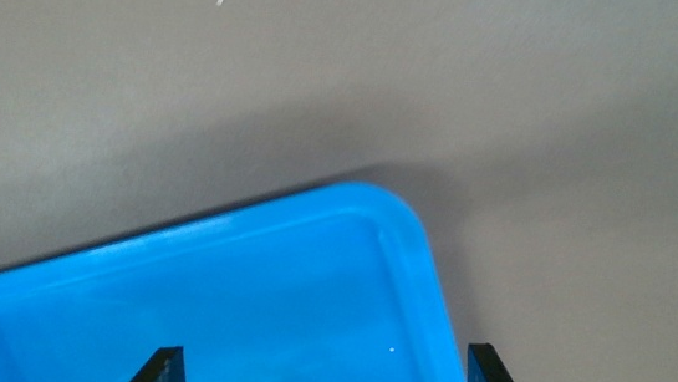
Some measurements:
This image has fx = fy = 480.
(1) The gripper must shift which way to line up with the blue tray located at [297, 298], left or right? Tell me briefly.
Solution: From what I can see, left.
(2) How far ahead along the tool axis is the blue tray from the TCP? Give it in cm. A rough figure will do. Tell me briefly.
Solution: 11 cm more.
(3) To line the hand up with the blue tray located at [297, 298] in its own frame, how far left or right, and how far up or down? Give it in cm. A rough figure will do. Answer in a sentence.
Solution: It's 2 cm left and 2 cm down.
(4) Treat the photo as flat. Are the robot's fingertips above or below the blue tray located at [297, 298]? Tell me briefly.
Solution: In the photo, the robot's fingertips are below the blue tray located at [297, 298].
